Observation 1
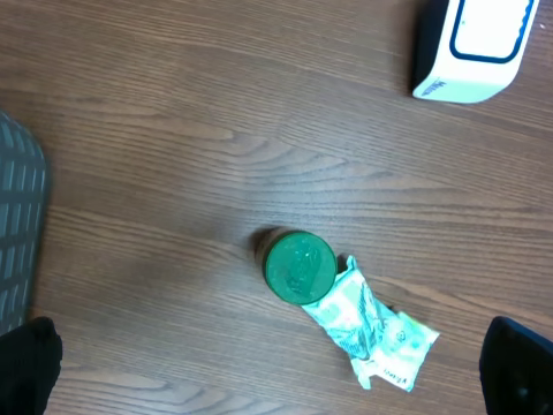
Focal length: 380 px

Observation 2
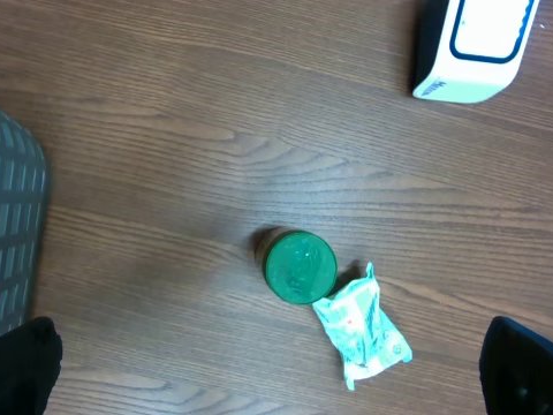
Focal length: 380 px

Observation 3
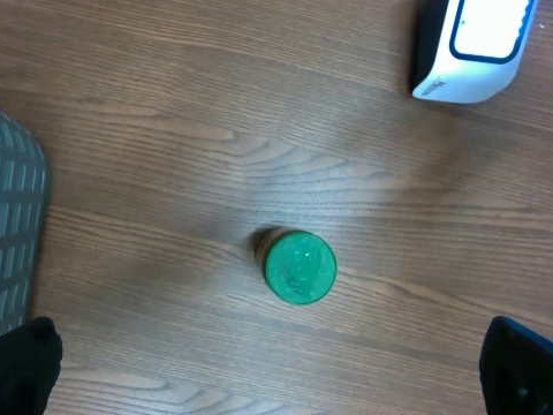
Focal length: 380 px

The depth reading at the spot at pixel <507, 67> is 15.5 in.
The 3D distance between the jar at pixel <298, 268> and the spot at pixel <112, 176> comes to 8.8 in.
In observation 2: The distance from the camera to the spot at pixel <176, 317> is 15.9 in.
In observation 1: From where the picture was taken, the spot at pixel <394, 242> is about 17.3 in away.
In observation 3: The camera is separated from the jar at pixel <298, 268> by 13.2 in.
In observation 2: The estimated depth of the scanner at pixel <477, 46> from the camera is 15.1 in.
